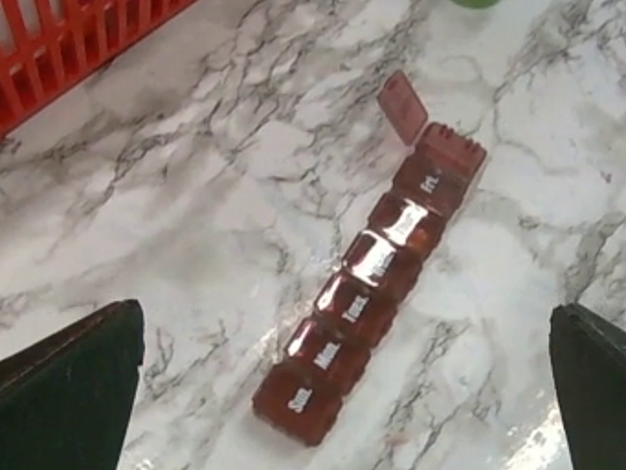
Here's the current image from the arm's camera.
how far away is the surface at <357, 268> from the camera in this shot Roughly 381 mm.
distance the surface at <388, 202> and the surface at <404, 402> Roughly 109 mm.
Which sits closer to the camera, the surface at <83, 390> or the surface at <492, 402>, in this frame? The surface at <83, 390>.
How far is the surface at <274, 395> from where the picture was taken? Roughly 350 mm.
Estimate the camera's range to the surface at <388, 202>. Roughly 398 mm.
